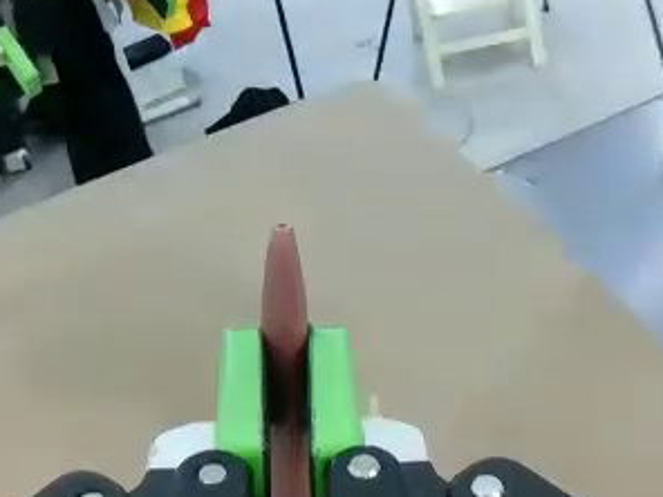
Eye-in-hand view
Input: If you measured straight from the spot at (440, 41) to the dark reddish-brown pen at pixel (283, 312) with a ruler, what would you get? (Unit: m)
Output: 3.03
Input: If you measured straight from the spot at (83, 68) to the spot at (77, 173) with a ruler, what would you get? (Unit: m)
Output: 0.32
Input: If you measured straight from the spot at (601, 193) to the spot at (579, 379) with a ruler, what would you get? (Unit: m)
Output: 1.79
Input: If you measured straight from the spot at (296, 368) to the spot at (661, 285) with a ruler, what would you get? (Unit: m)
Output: 1.99
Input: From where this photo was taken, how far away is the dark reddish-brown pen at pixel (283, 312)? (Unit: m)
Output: 0.14
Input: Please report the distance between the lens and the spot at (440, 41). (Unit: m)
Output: 3.03
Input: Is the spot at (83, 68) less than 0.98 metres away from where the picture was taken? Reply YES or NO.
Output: NO
